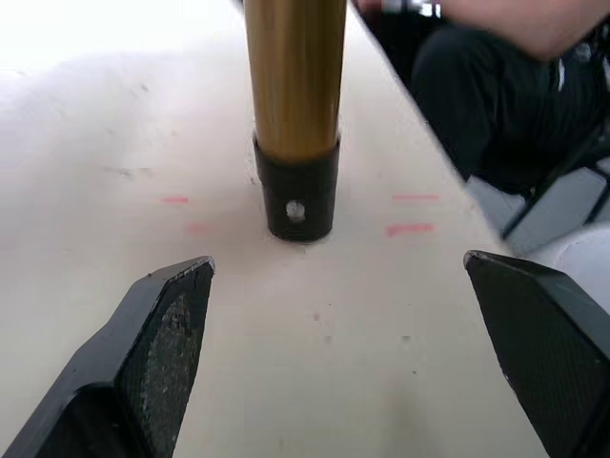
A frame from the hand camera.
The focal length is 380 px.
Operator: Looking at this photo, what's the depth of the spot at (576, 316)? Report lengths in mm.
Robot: 64
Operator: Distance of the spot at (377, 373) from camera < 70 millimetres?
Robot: No.
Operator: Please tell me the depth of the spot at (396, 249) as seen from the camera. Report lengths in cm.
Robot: 15
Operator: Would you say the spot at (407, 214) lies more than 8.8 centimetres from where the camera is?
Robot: Yes.
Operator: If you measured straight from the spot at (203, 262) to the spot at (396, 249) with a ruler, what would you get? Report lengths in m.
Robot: 0.09
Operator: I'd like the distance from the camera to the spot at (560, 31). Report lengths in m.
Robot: 0.59
